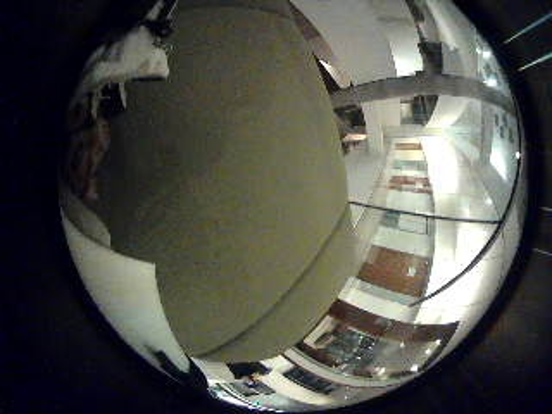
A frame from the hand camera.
Question: depth of the spot at pixel x=363, y=168
Report lengths in m. Roughly is fine.
Answer: About 3.6 m.

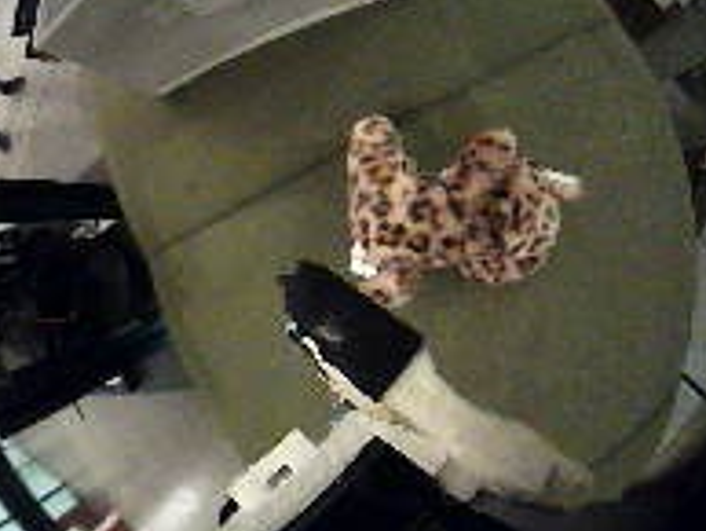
Question: depth of the spot at pixel x=82, y=426
Report lengths in m. Roughly is fine.
Answer: About 1.0 m.

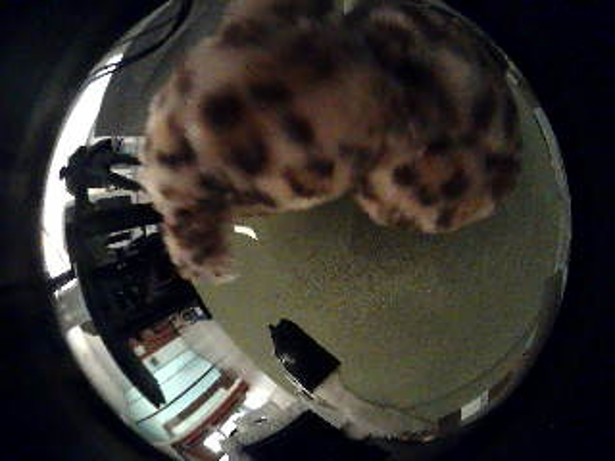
Question: depth of the spot at pixel x=348, y=227
Report lengths in m. Roughly is fine.
Answer: About 0.1 m.

